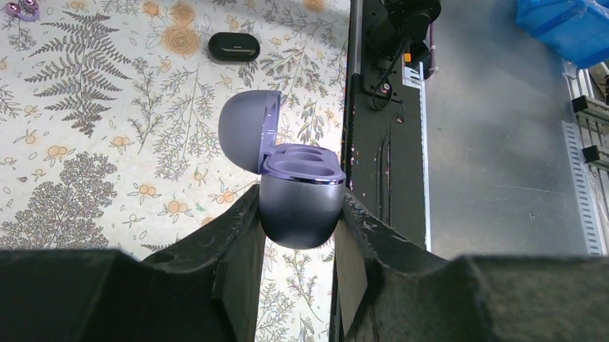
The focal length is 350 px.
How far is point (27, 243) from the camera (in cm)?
32.7
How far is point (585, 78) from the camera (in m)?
0.772
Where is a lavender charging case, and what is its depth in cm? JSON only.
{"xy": [301, 186], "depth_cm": 10.5}
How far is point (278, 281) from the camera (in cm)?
40.0
